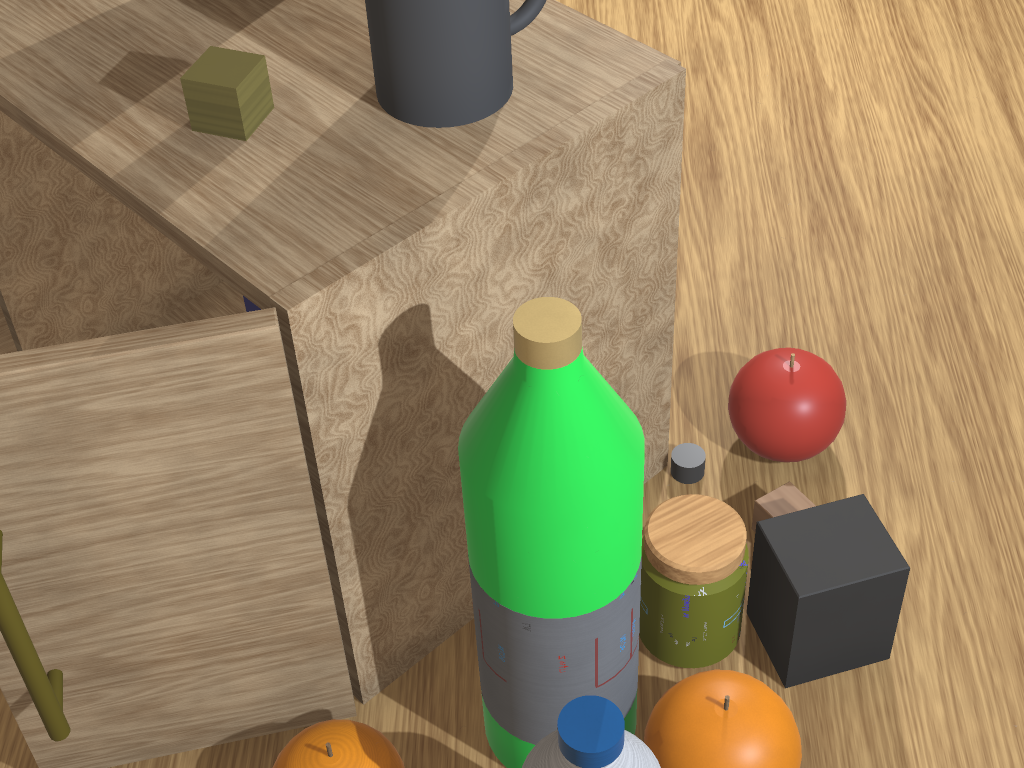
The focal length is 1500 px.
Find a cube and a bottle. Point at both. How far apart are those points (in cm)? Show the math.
Cube: at (227, 93), depth ≈ 74.5 cm
Bottle: at (552, 533), depth ≈ 68.7 cm
Offset in the image plane ≈ 26.5 cm
Depth offset = 74.5 - 68.7 = 5.8 cm
Total distance = √(offset in the image plane² + depth offset²) = √(26.5² + 5.8²) = 27.1 cm
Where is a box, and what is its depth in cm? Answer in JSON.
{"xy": [825, 589], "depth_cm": 82.2}
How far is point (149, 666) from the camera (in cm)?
80.3
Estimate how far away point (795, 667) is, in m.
0.867
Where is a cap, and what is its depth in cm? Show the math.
Location: (688, 463)
Edge pixels: (688, 443), (688, 483)
Apparent span = 483 - 443 = 40 px
Actual span ≈ 2.7 cm
Depth = focal length · actual span / apparent span = 1500 · 2.7 / 40 = 101.3 cm
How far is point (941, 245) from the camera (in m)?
1.162
